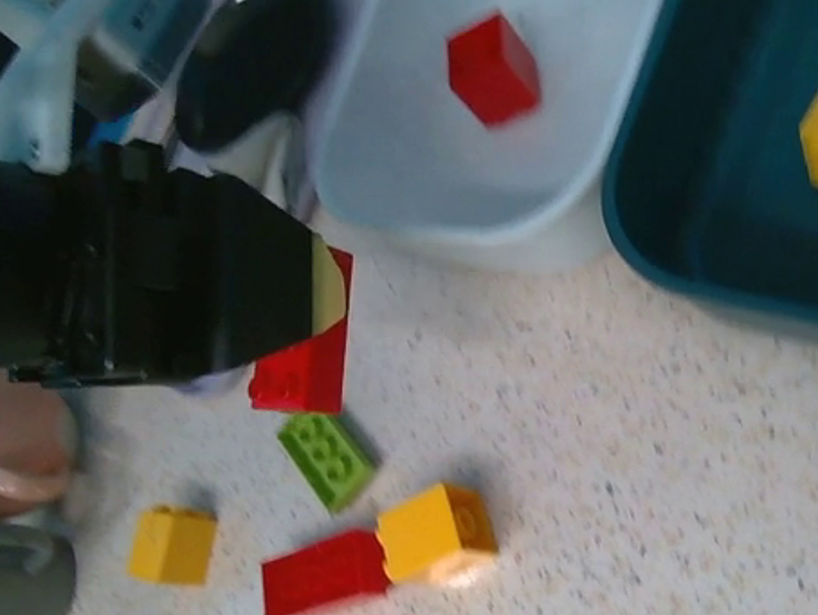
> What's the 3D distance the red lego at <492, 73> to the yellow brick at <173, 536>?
approx. 30.0cm
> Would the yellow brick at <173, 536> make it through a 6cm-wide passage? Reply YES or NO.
YES
